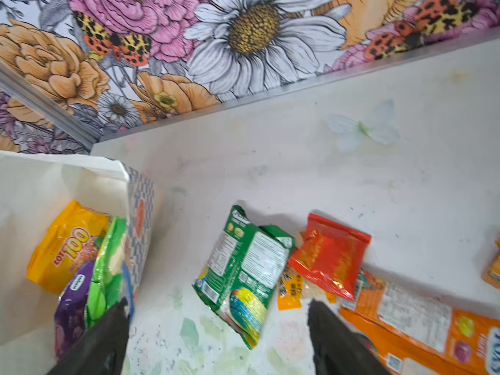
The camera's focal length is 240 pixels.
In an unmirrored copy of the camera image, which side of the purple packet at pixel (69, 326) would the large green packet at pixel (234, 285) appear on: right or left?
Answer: right
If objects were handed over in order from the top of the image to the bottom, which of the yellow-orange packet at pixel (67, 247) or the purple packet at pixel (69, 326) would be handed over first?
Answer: the yellow-orange packet
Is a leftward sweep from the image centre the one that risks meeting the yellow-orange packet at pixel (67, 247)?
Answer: yes
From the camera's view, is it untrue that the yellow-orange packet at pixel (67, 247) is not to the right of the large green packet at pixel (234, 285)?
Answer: no
